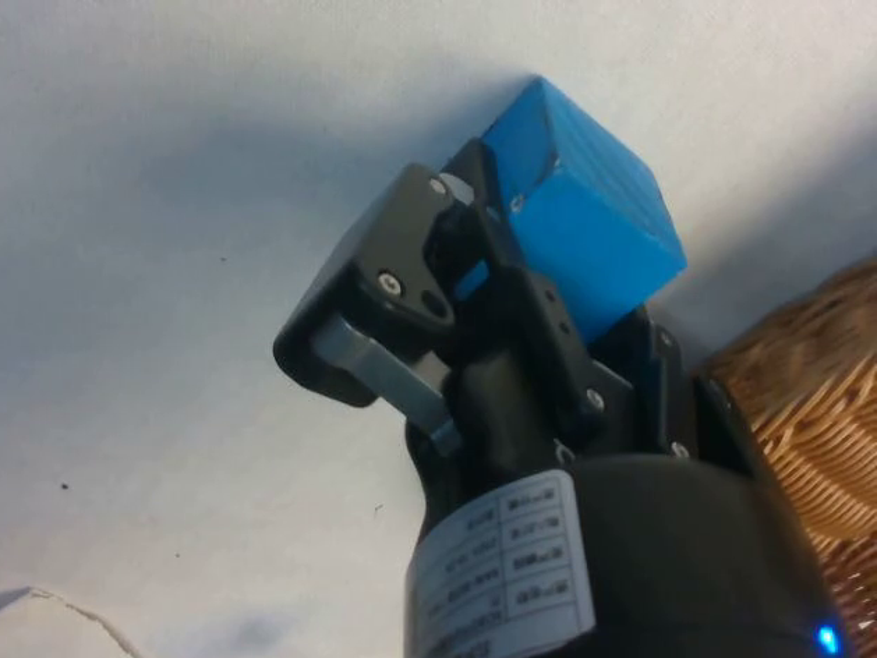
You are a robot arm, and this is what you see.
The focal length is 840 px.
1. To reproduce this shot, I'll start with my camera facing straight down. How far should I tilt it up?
~42 degrees
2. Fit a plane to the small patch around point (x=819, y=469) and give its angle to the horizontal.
~4 degrees
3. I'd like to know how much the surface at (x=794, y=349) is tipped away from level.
~68 degrees
